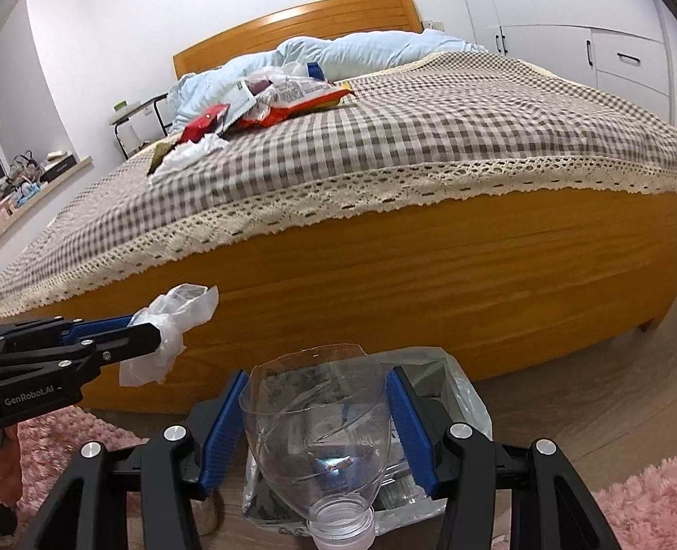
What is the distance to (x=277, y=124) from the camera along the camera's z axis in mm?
304

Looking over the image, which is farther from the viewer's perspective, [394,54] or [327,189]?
[394,54]

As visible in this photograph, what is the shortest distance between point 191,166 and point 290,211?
13.4cm

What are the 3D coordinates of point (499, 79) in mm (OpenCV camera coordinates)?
(328, -397, 450)

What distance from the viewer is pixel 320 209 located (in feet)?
0.773

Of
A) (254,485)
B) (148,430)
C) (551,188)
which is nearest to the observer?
(551,188)

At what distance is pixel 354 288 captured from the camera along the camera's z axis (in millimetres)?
291

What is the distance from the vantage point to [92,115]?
4.441ft

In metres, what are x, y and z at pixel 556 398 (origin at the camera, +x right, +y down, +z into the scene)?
(0.408, 0.215, 0.416)

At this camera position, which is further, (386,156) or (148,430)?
(148,430)

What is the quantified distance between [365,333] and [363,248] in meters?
0.115

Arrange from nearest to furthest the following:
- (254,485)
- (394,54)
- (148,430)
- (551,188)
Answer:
(551,188)
(254,485)
(148,430)
(394,54)

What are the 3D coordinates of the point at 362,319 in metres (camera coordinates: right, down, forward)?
(0.026, 0.047, 0.319)

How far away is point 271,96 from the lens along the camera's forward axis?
11.88 inches

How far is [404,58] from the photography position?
0.825 meters

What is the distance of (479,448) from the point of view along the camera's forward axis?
0.209ft

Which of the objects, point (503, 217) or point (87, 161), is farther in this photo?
point (87, 161)

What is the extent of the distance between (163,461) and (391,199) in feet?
0.729

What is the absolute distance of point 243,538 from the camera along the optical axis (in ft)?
1.136

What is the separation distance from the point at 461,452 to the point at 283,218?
0.698 ft

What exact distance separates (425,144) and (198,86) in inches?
59.29

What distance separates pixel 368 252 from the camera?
26.6 cm

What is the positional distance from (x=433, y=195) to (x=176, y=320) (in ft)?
0.685
